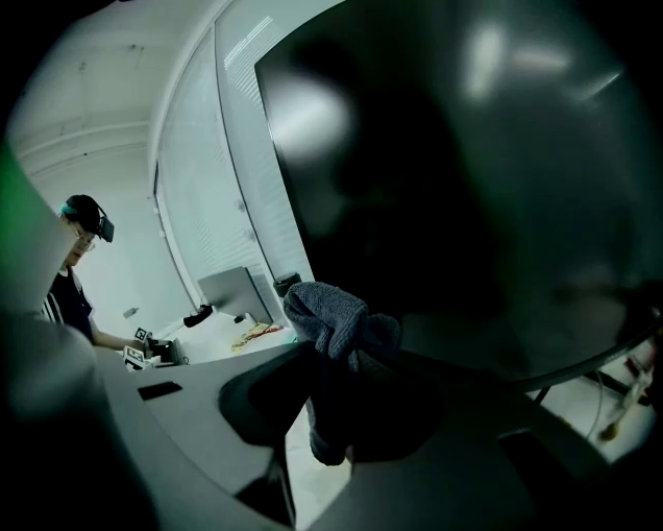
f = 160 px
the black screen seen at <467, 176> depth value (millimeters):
65
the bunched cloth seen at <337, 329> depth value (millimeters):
91
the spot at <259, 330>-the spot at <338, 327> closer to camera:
spot at <338, 327>
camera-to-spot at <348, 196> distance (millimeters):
102
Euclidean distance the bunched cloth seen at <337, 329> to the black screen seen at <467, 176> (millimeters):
118
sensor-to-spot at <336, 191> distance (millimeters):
104
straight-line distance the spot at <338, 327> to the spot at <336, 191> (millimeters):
90
